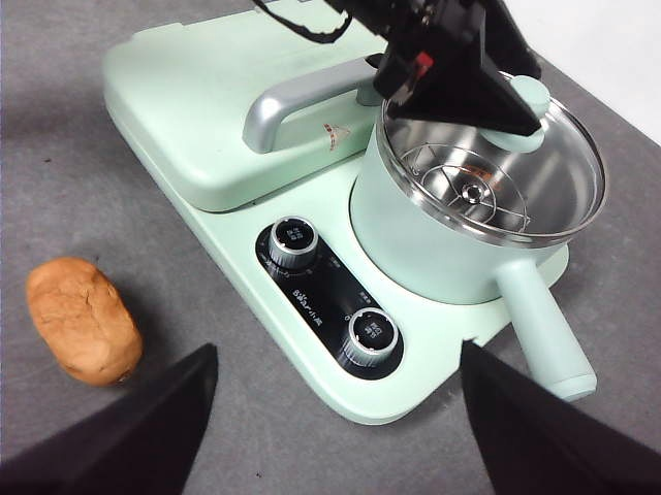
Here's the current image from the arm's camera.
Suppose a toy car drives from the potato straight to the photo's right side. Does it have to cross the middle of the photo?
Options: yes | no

yes

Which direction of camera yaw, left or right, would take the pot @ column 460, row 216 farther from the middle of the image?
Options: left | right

left

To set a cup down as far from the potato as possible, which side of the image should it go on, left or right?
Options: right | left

right

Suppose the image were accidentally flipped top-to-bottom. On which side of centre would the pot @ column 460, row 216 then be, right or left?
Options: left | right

right

